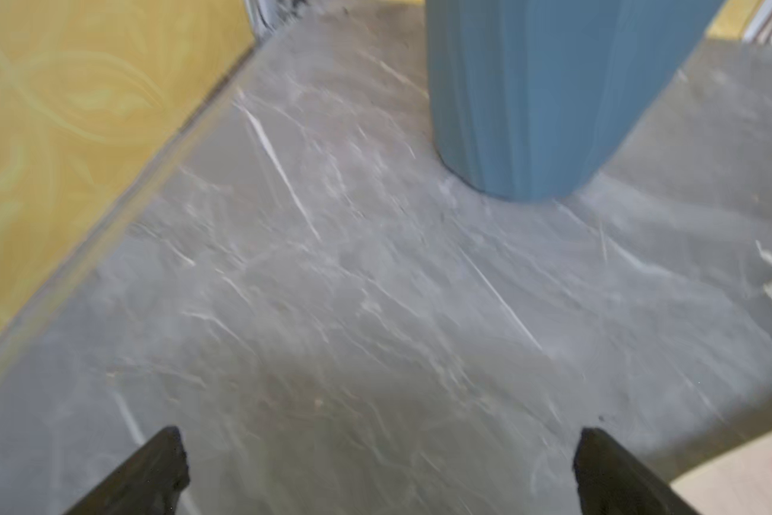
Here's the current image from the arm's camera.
Project the fingertip-to-blue potted plant @ (535,65) vector onto the approach axis: how long is it in inches? Roughly is fine.
roughly 4 in
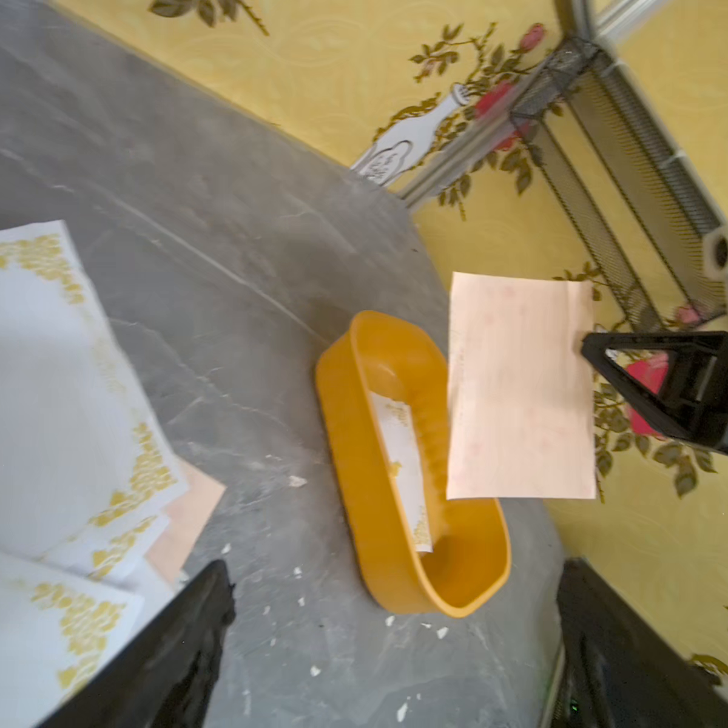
Project the fingertip-to-mustard-yellow storage box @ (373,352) vector onto the approach axis: how long is it in inches? Roughly is fine.
roughly 13 in
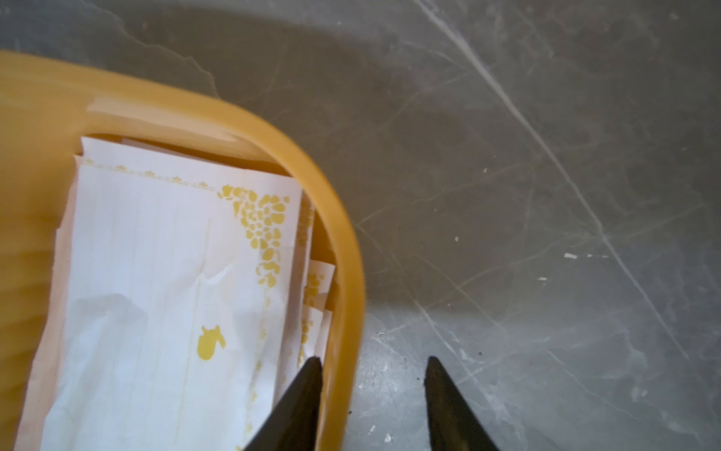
Project the fingertip-to-paper @ (156,273) vector onto the approach axis: how long is it in inches? Roughly is fine.
roughly 1 in
